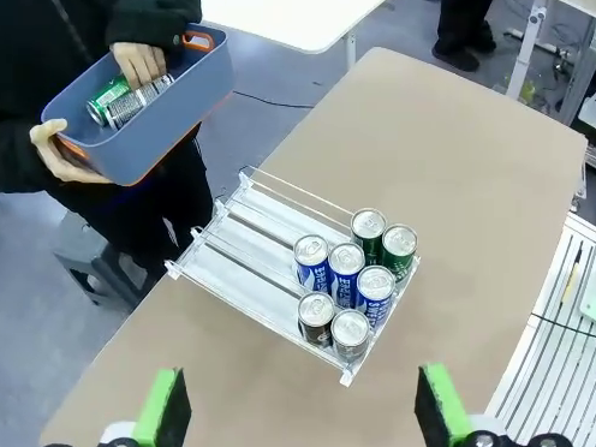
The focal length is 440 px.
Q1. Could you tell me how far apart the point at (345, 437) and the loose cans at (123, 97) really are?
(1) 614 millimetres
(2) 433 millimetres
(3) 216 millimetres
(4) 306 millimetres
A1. (1)

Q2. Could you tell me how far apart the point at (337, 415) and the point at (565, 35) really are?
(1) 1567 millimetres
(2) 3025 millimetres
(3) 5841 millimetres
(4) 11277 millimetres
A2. (2)

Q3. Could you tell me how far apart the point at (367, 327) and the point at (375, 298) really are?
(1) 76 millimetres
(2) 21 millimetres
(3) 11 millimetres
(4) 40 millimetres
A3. (4)

